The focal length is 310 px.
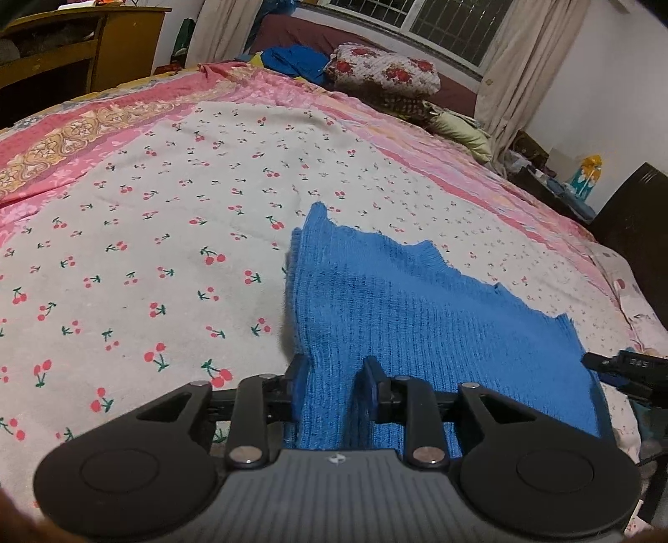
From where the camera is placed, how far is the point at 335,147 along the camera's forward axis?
45.5cm

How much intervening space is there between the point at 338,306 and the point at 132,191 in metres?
0.227

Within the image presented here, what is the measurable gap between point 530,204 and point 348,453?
115.0 cm

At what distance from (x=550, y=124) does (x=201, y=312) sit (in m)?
2.559

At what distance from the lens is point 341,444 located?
0.139m

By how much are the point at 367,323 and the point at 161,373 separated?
0.121 metres

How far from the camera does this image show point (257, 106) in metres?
0.431

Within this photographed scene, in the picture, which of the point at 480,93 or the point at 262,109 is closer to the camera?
the point at 262,109

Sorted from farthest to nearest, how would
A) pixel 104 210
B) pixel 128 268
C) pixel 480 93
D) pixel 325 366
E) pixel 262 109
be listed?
pixel 480 93
pixel 262 109
pixel 104 210
pixel 128 268
pixel 325 366

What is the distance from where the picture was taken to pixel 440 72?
165.2cm

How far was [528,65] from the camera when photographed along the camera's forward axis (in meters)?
1.397

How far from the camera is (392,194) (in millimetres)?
428

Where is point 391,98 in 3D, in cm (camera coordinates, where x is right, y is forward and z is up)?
(29.9, 142.3, 102.4)

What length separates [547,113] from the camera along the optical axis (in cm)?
164.8

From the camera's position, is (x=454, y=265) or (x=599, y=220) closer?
(x=454, y=265)

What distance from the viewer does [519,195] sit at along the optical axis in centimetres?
90.2

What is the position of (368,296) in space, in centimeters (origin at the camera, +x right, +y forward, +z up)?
(2.0, 19.5, -0.4)
